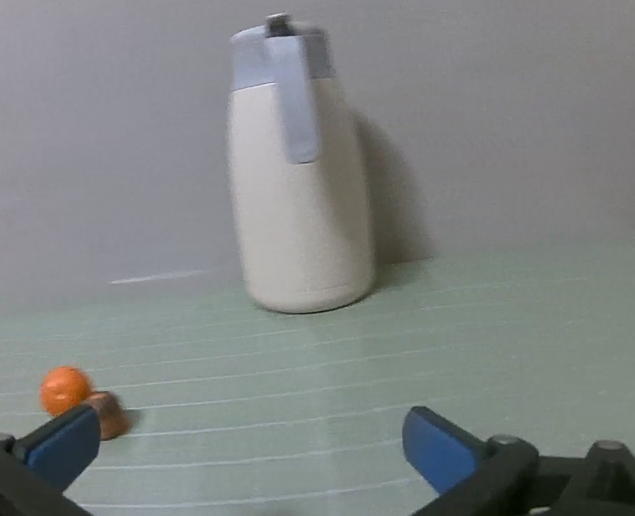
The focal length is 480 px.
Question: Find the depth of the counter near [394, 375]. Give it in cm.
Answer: 33.1 cm, roughly.

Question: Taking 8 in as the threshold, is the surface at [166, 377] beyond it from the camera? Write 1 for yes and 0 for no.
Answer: 1

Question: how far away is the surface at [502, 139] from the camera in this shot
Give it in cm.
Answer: The depth is 55.4 cm.

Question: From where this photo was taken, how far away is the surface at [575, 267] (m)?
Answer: Its depth is about 0.491 m.

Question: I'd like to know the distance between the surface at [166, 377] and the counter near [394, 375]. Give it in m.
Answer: Roughly 0.175 m.

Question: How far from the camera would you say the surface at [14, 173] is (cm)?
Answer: It's roughly 52.3 cm from the lens.

